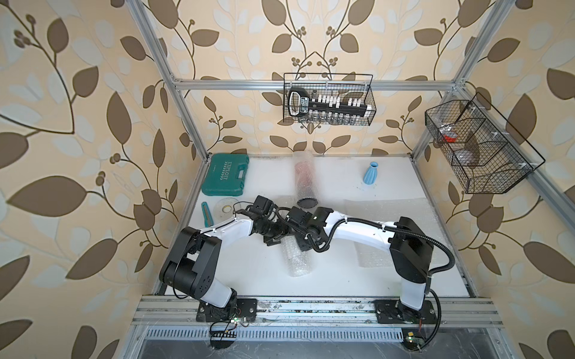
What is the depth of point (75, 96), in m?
0.548
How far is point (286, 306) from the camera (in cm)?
77.1
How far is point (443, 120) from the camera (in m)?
0.875
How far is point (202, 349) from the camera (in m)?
0.695
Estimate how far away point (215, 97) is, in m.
0.991
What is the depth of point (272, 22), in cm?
77.6
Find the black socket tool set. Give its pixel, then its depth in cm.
(322, 108), 86.2 cm
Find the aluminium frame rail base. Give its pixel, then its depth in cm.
(283, 328), 72.6 cm
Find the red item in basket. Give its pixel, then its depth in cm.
(445, 138), 82.7 cm
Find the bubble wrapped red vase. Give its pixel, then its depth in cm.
(304, 164), 105.9 cm
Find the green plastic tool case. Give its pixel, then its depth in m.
(225, 175), 1.080 m
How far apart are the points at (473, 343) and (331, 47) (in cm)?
111.4
